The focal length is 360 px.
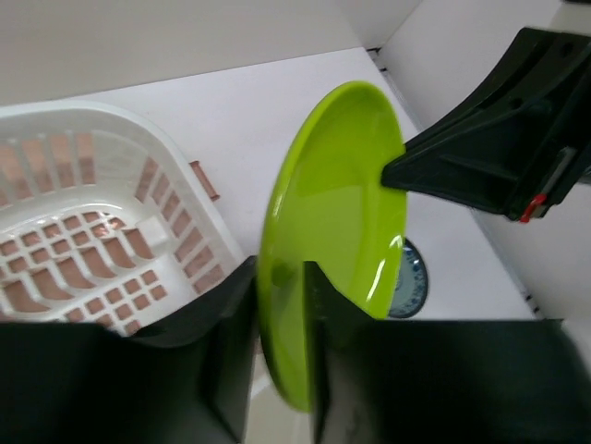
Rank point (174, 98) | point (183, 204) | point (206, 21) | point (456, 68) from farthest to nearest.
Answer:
1. point (456, 68)
2. point (174, 98)
3. point (206, 21)
4. point (183, 204)

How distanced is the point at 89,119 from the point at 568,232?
0.821 meters

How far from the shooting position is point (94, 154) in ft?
1.225

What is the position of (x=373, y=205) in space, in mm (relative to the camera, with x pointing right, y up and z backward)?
(47, 12, -219)

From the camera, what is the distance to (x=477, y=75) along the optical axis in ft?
2.387

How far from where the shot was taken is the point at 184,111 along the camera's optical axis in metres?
0.555

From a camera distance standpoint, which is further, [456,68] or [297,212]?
[456,68]

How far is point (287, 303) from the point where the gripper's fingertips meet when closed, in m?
0.022

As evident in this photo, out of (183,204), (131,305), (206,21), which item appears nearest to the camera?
(183,204)

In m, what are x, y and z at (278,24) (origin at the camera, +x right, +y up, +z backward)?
(-0.028, 0.322, -0.579)

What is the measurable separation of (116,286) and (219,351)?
401 mm

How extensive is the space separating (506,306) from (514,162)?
61.8cm

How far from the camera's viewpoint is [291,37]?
62.9 centimetres

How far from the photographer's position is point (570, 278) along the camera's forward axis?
0.730 meters

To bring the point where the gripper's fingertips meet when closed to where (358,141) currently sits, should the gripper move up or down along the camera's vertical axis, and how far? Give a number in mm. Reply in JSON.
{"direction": "up", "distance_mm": 60}

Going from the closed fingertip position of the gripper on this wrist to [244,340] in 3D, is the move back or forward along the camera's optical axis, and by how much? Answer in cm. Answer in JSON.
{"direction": "back", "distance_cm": 4.6}

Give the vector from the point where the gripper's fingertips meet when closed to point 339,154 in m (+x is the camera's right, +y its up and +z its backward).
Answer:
(0.028, 0.052, -0.033)

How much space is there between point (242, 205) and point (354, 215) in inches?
13.97

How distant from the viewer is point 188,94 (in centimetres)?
56.8

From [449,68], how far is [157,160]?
67.0cm

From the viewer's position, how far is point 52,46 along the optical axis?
405mm

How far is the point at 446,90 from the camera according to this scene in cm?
78.6

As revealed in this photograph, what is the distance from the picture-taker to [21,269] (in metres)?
0.389

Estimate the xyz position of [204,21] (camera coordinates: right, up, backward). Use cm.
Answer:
(-12.4, 27.7, -49.0)

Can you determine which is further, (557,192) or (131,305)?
(131,305)

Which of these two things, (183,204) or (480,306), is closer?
(183,204)

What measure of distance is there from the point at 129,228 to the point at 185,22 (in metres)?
0.278
